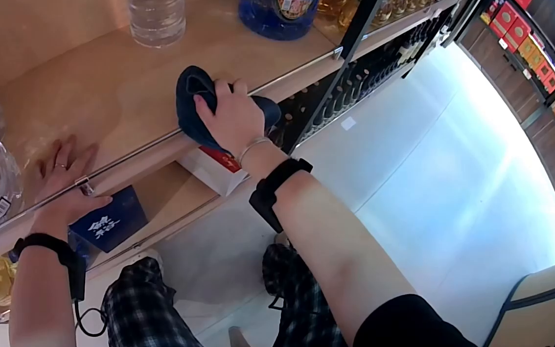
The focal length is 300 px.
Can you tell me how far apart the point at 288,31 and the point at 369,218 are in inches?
42.72

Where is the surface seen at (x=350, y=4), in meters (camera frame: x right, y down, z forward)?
(0.206, -0.402, 0.651)

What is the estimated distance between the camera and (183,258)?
103.4 cm

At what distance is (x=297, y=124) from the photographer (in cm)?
105.2

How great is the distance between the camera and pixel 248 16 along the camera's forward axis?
60.0 centimetres

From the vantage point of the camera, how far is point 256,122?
44.0 cm

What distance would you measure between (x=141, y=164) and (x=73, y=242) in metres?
0.49

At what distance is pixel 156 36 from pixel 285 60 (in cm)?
27.3

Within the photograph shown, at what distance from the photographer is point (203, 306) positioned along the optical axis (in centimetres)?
101.3

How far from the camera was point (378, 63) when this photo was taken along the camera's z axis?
144.0 cm

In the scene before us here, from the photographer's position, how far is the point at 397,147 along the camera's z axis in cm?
172.6

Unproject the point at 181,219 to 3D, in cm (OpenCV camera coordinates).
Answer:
(-30.5, 15.3, 93.3)

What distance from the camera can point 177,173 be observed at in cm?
99.5

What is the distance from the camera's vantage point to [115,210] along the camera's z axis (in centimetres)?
64.9

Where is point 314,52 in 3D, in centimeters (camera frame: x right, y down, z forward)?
(9.2, -26.0, 62.3)
